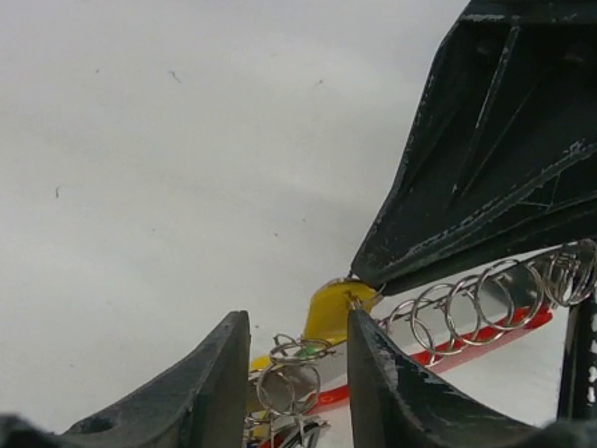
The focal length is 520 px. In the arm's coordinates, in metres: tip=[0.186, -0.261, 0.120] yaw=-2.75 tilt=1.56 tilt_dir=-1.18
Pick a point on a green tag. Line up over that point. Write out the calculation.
Green tag: pixel (307, 352)
Spot straight below the gripper: (292, 373)
Offset right in the image: about 0.005 m
Offset up in the image: about 0.004 m
Image right, in the arm's axes = (cos(yaw), sin(yaw)) = (cos(-2.75), sin(-2.75)) = (-0.924, -0.382)
Image up, in the arm's axes = (-sin(yaw), cos(yaw)) = (0.382, -0.924)
Move = offset right * image right + offset up * image up = 0.005 * (-0.924, -0.382) + 0.004 * (0.382, -0.924) = (-0.003, -0.006) m
Target = tip + move = (0.186, -0.261) + (-0.003, -0.006) = (0.183, -0.267) m
Distance to move = sqrt((-0.003)^2 + (-0.006)^2) = 0.007 m
Lined up before moving (within 0.02 m)? 0.007 < 0.02, so yes
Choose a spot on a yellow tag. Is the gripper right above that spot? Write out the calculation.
Yellow tag: pixel (337, 305)
Spot straight below the gripper: (292, 373)
Offset right in the image: about 0.013 m
Offset up in the image: about 0.011 m
Image right, in the arm's axes = (cos(yaw), sin(yaw)) = (cos(-2.75), sin(-2.75)) = (-0.924, -0.382)
Image up, in the arm's axes = (-sin(yaw), cos(yaw)) = (0.382, -0.924)
Move = offset right * image right + offset up * image up = 0.013 * (-0.924, -0.382) + 0.011 * (0.382, -0.924) = (-0.008, -0.015) m
Target = tip + move = (0.186, -0.261) + (-0.008, -0.015) = (0.178, -0.276) m
Distance to move = sqrt((-0.008)^2 + (-0.015)^2) = 0.017 m
Lined up (within 0.02 m)? 0.017 < 0.02, so yes
